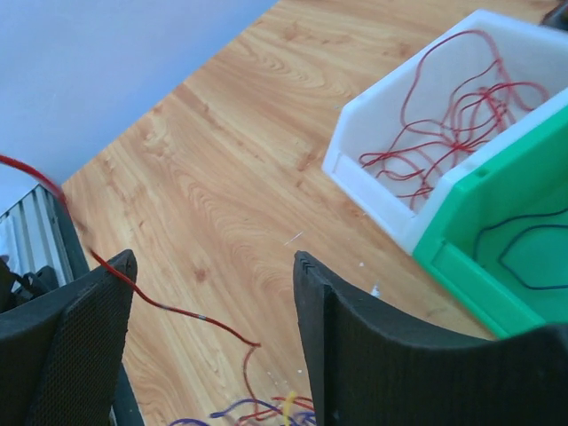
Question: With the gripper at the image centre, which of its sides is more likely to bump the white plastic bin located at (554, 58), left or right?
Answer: right

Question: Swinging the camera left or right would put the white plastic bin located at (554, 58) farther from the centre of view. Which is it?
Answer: left

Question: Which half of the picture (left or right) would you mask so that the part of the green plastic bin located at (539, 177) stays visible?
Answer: left

